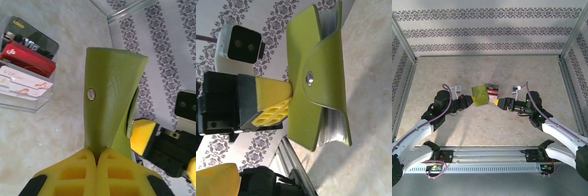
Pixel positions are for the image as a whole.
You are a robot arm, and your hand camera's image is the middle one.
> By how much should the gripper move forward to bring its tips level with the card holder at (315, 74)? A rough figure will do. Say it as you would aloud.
Seven centimetres
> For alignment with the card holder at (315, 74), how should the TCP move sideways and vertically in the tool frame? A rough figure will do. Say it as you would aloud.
Left zero centimetres, then up two centimetres
